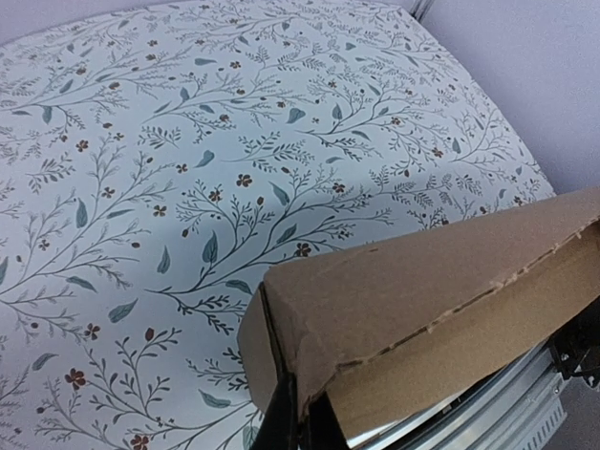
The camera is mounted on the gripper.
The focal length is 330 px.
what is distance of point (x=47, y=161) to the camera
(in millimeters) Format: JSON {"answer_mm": 291}
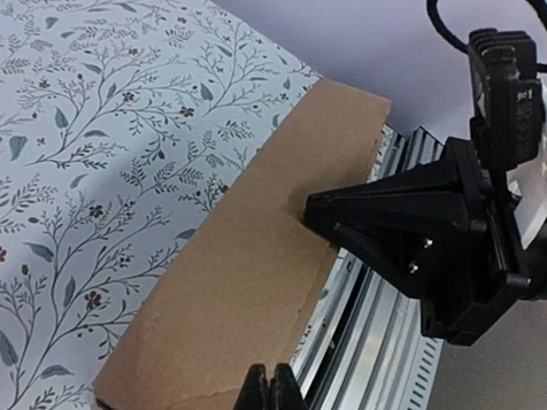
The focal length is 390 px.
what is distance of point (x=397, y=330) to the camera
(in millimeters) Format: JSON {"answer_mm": 426}
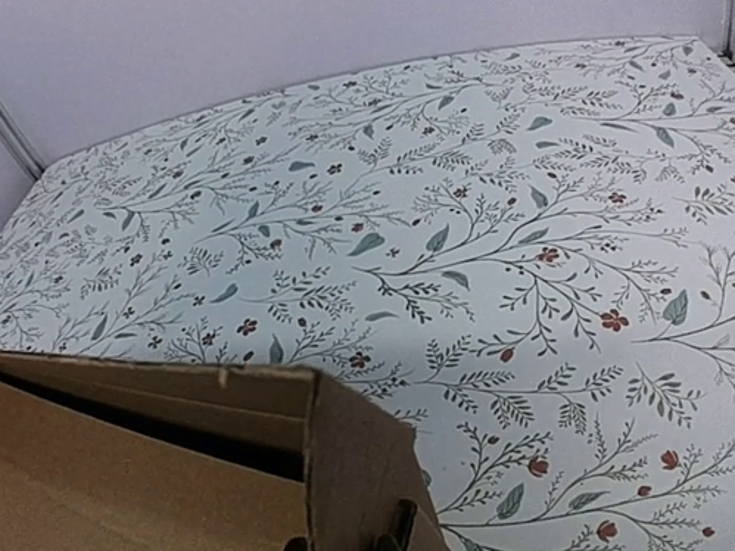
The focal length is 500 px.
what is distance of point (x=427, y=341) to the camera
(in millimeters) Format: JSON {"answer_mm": 345}
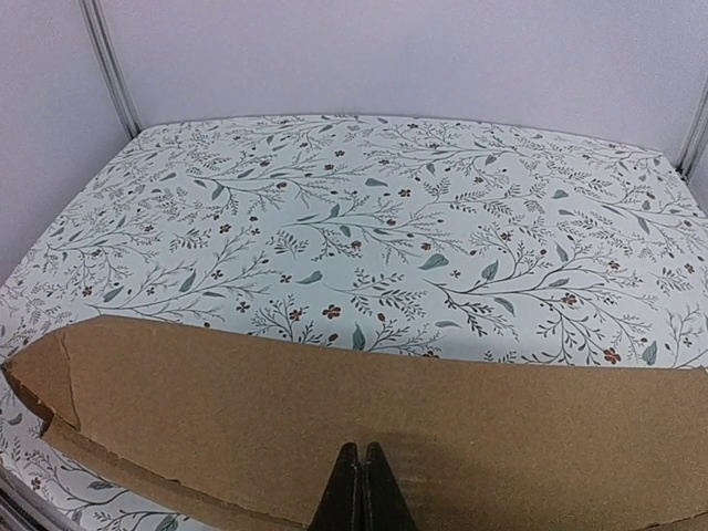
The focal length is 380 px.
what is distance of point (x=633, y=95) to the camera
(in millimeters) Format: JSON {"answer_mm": 488}
